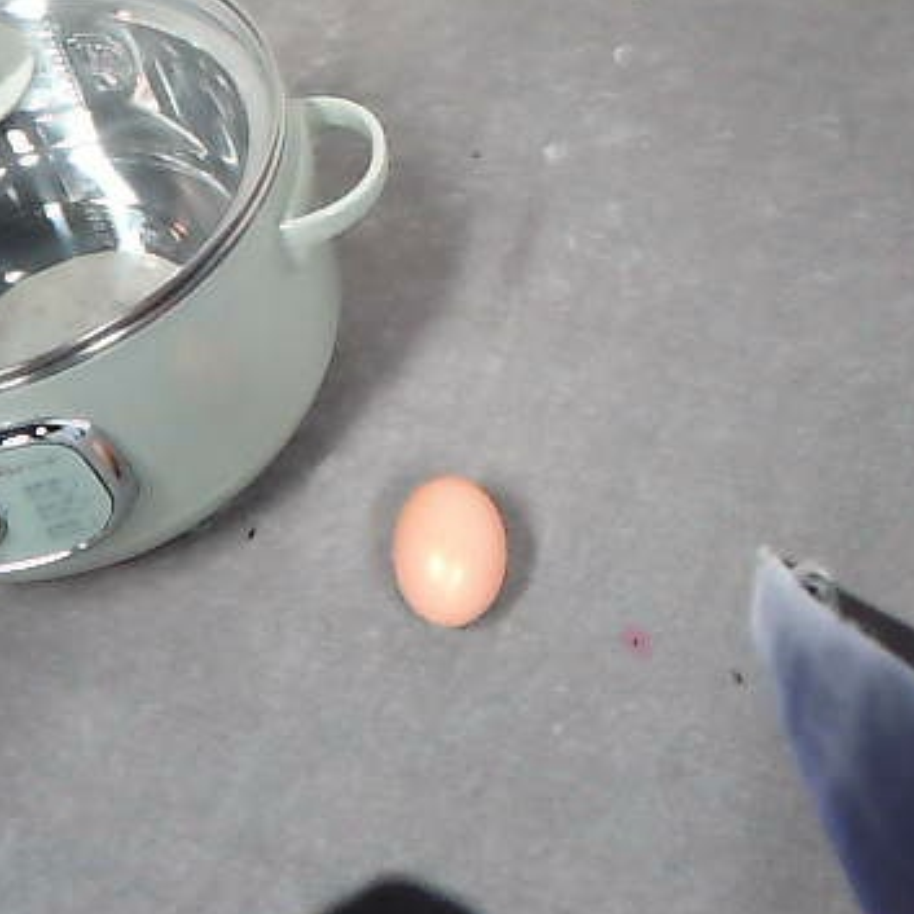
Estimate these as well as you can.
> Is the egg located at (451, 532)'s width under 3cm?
no
